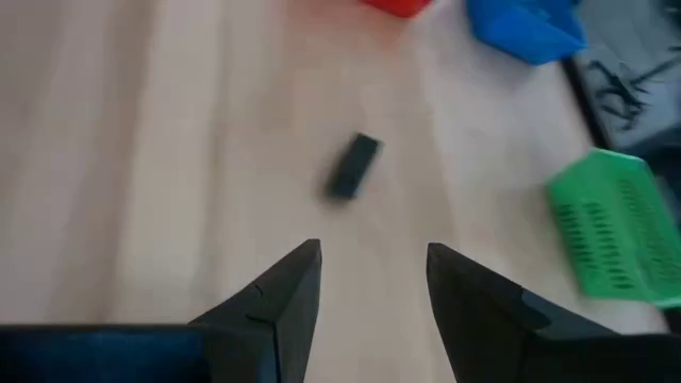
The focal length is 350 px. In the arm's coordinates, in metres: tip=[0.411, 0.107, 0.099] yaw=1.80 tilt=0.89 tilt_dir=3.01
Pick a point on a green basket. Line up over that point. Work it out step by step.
Green basket: at (611, 212)
Going straight down, the gripper lands at: (285, 300)
Gap right in the image ≈ 0.290 m
Gap up in the image ≈ 0.090 m
Image right, in the arm's axes = (cos(yaw), sin(yaw)) = (cos(1.80), sin(1.80)) = (-0.227, 0.974)
Image up, in the arm's axes = (-sin(yaw), cos(yaw)) = (-0.974, -0.227)
Move = gap right × image right + gap up × image up = 0.290 × (-0.227, 0.974) + 0.090 × (-0.974, -0.227) = (-0.153, 0.262) m
Target = tip + move = (0.411, 0.107) + (-0.153, 0.262) = (0.258, 0.369) m
Length of the move = √((-0.153)² + 0.262²) = 0.303 m
Lined up to begin with (within 0.02 m)? 0.303 ≥ 0.02, so no
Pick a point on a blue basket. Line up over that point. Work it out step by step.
Blue basket: at (530, 28)
Going straight down, the gripper lands at: (285, 300)
Gap right in the image ≈ 0.271 m
Gap up in the image ≈ 0.330 m
Image right, in the arm's axes = (cos(yaw), sin(yaw)) = (cos(1.80), sin(1.80)) = (-0.227, 0.974)
Image up, in the arm's axes = (-sin(yaw), cos(yaw)) = (-0.974, -0.227)
Move = gap right × image right + gap up × image up = 0.271 × (-0.227, 0.974) + 0.330 × (-0.974, -0.227) = (-0.383, 0.189) m
Target = tip + move = (0.411, 0.107) + (-0.383, 0.189) = (0.028, 0.296) m
Length of the move = √((-0.383)² + 0.189²) = 0.427 m
Lined up to begin with (within 0.02 m)? 0.427 ≥ 0.02, so no
